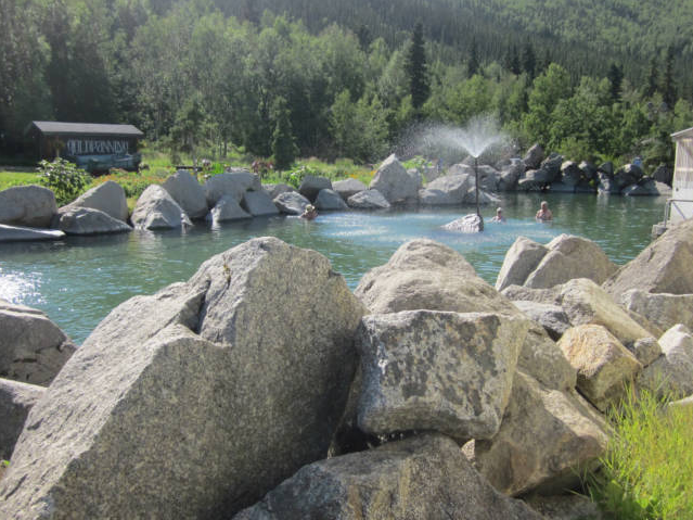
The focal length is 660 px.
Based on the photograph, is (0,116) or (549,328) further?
(0,116)

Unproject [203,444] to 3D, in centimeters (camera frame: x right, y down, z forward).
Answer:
(-79, 101, 360)

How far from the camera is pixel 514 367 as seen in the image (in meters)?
4.12

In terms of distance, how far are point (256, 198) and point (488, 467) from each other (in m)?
30.9

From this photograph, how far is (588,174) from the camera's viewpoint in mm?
66306

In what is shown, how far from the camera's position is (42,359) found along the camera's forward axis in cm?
699

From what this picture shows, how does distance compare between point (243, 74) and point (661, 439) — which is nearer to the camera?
point (661, 439)

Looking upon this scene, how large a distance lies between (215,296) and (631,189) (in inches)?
2438

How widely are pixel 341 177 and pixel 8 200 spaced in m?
31.4

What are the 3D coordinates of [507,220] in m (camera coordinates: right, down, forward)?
(8.18, -1.98, 33.36)

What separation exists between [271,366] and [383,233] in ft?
81.3

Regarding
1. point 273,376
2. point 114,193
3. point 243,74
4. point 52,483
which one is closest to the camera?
point 52,483

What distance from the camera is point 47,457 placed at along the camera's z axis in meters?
3.41

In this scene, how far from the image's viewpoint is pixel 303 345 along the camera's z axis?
4090 mm

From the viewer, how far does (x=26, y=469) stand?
345 centimetres

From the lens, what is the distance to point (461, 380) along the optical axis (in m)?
3.76

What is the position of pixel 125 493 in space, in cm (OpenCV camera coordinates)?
(-112, 118, 332)

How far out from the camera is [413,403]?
3.63 m

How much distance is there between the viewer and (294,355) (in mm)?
4039

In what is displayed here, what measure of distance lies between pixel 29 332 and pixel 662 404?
6.20 meters

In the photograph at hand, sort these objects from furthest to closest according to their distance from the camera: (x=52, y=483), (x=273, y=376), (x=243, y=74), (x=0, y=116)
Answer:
(x=243, y=74) > (x=0, y=116) > (x=273, y=376) > (x=52, y=483)

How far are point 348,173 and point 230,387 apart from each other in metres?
53.3

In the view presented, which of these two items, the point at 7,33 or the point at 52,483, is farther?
the point at 7,33
